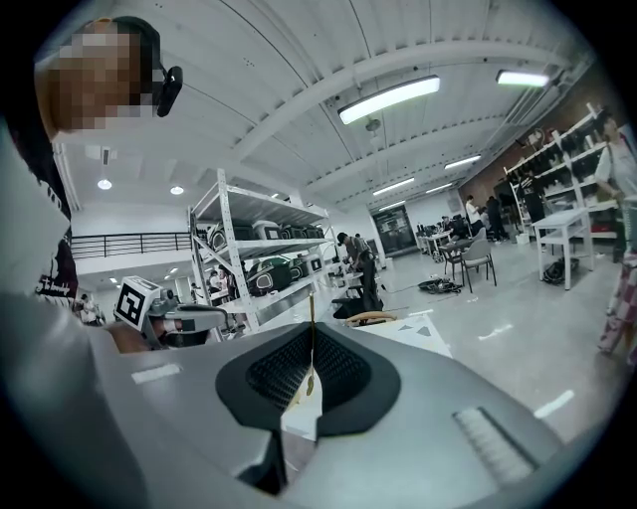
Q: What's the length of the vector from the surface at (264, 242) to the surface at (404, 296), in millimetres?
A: about 2688 mm
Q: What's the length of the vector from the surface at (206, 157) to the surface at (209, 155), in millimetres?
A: about 46 mm
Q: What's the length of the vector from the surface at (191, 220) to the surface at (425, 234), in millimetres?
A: about 6113 mm
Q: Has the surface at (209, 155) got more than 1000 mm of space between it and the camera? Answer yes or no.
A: yes
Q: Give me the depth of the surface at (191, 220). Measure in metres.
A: about 1.127 m
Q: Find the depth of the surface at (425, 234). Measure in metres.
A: about 4.639 m
